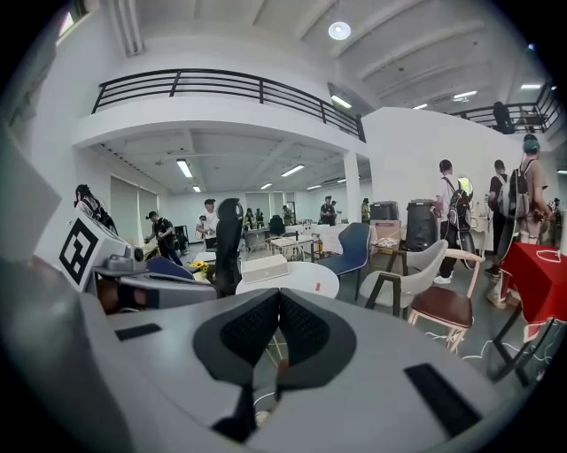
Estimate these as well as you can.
### I'm trying to figure out if the surface at x=304, y=242 or the surface at x=249, y=185 is closer to the camera. Which? Reply in plain English.
The surface at x=304, y=242, it seems.

### Compute the depth of the surface at x=328, y=281 in camera coordinates. Give it in feet. Reply in plain English.
Depth: 1.9 ft.

### depth of the surface at x=299, y=161
Give it in feet. Reply in plain English.
Depth: 12.7 ft.

### The surface at x=379, y=214: how much farther than the surface at x=232, y=332, in feet? Reply in plain English.
The surface at x=379, y=214 sits 8.3 ft further back.

